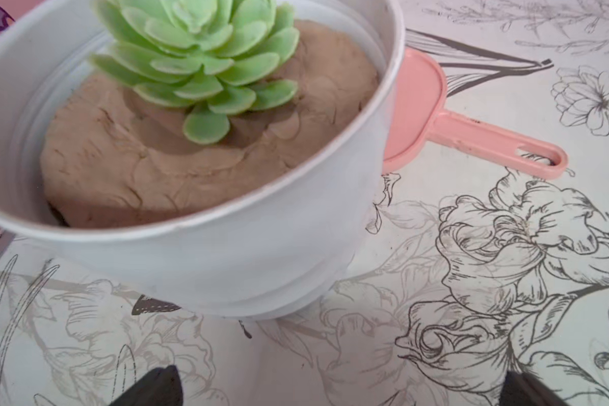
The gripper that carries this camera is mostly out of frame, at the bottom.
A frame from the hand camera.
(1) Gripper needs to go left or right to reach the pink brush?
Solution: right
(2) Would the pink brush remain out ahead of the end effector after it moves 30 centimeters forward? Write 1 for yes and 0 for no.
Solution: 0
